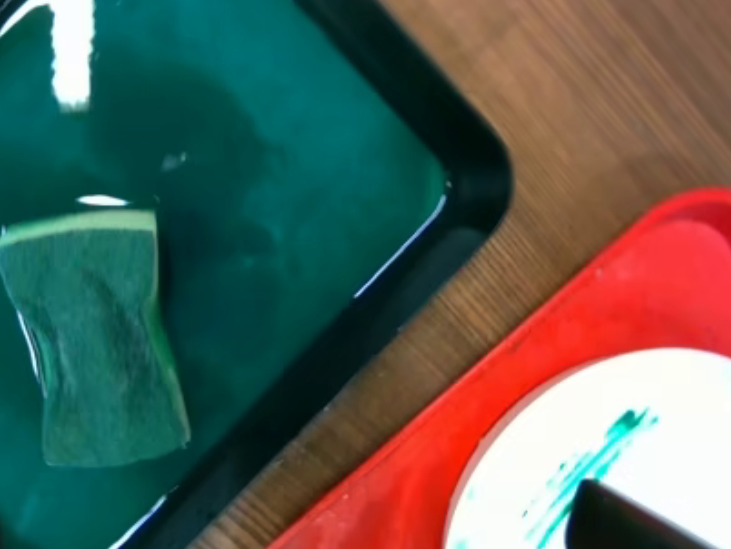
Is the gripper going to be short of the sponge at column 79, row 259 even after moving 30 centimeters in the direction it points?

Nope

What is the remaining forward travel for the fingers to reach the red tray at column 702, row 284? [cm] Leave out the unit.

18.0

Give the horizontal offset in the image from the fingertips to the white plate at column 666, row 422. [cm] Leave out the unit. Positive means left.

-18.4

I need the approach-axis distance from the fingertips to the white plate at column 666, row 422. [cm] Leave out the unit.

15.8

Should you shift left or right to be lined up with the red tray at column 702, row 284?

right

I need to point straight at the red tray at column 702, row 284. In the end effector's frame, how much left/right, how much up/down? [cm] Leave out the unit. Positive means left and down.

[-19.6, 3.9]

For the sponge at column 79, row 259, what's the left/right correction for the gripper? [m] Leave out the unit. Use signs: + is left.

0.072

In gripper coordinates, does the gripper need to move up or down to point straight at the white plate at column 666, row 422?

down

